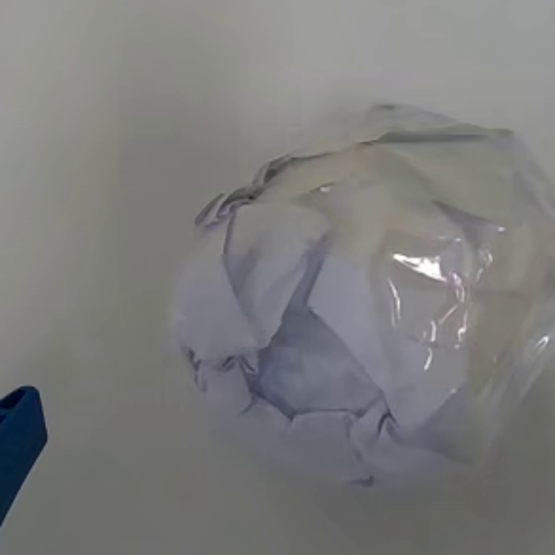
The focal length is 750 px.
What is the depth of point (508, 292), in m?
0.126
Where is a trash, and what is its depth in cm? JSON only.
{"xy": [379, 290], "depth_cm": 11.9}
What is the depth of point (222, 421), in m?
0.135
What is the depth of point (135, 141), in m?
0.196
